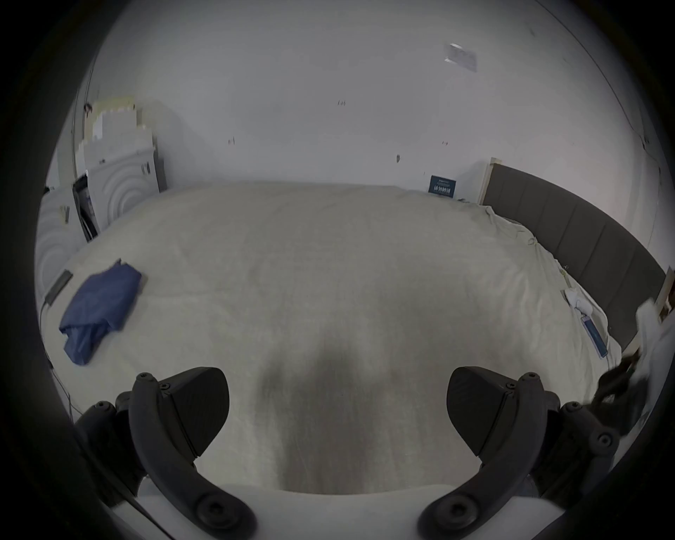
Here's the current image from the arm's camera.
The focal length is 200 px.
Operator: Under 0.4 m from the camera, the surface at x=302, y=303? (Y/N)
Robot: Y
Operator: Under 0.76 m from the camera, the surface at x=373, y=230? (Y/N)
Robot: Y
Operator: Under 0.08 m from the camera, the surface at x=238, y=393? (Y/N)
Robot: N
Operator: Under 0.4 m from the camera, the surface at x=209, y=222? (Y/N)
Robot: N
